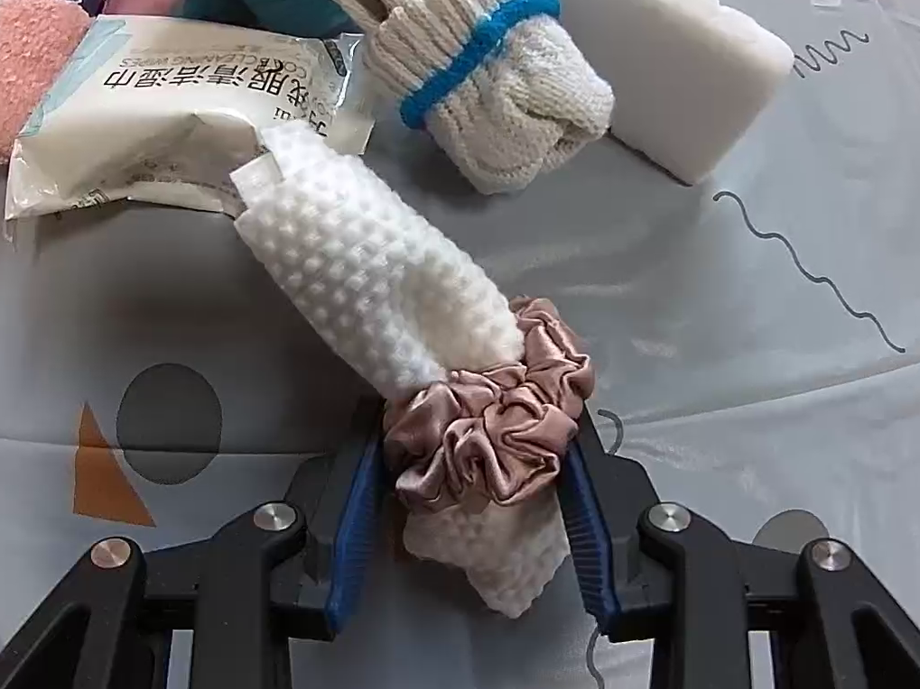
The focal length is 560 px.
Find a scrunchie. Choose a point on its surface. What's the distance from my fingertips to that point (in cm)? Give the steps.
Where the fingertips would meet: at (473, 417), depth ≈ 12.9 cm
Scrunchie: at (478, 437), depth ≈ 9.9 cm
Forward = object depth - fingertip depth = 9.9 - 12.9 = -3.0 cm
Right of the fingertips ≈ 0.1 cm
Down from the fingertips ≈ -0.5 cm
Distance = sqrt(forward^2 + right^2 + down^2) = sqrt((-3.0)^2 + 0.1^2 + (-0.5)^2) = 3.0 cm
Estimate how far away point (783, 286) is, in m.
0.152
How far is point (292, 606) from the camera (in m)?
0.063
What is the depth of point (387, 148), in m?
0.156
